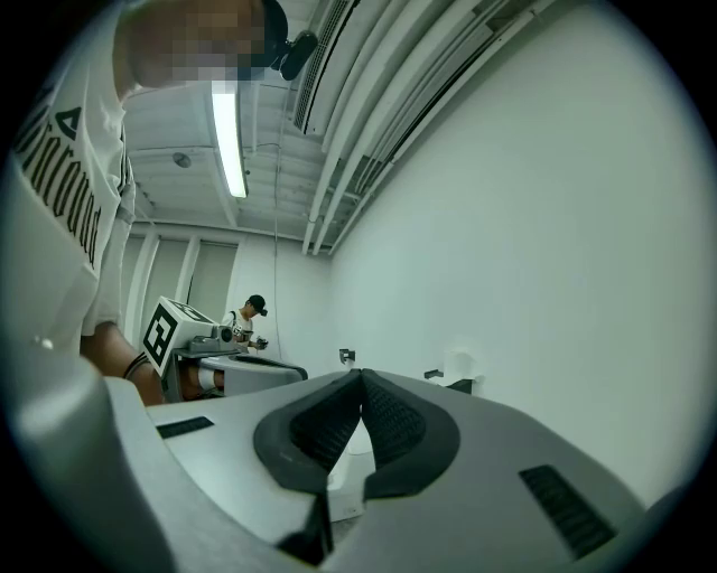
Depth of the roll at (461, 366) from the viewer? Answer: 57 cm
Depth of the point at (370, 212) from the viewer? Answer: 163 cm
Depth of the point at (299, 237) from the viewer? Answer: 267 cm
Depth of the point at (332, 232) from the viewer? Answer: 272 cm
